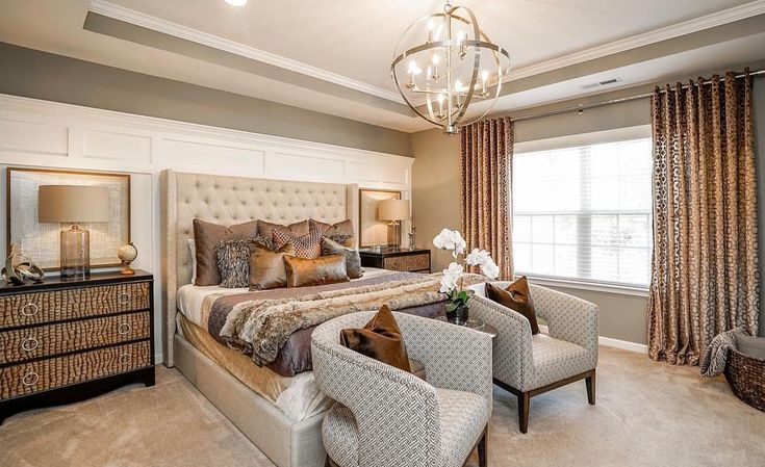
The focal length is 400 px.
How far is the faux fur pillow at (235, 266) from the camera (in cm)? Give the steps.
Edges: (233, 239), (233, 288)
True size ≈ 38.8 cm
Size in pixels = 288 - 239 = 49 px
Distance from the camera = focal length * true size / size in pixels = 400 * 38.8 / 49 = 316.7 cm
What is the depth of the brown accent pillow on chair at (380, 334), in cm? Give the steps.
Edges: (374, 314), (411, 373)
True size ≈ 29.2 cm
Size in pixels = sqrt((411 - 374)^2 + (373 - 314)^2) = 70 px
Distance from the camera = focal length * true size / size in pixels = 400 * 29.2 / 70 = 166.9 cm
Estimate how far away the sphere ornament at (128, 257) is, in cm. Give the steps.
Edges: (127, 243), (127, 275)
True size ≈ 24.9 cm
Size in pixels = 275 - 243 = 32 px
Distance from the camera = focal length * true size / size in pixels = 400 * 24.9 / 32 = 311.2 cm
